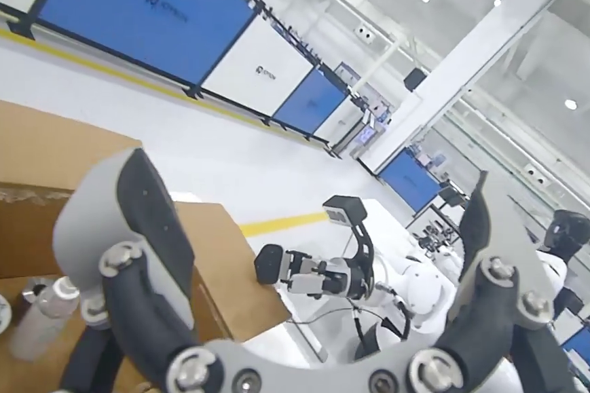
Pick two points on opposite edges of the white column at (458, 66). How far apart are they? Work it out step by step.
Actual size ≈ 80.2 cm
Edges: (446, 55), (475, 81)
Size in pixels = √((475 - 446)² + (81 - 55)²) = 39 px
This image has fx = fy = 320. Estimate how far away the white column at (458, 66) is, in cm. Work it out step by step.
Depth = focal length × actual size / size in pixels = 320 × 80.2 / 39 = 658.1 cm
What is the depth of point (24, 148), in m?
0.350
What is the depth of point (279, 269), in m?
0.484
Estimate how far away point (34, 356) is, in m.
0.337
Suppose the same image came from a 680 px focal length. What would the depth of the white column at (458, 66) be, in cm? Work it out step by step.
Depth = focal length × actual size / size in pixels = 680 × 80.2 / 39 = 1398.4 cm
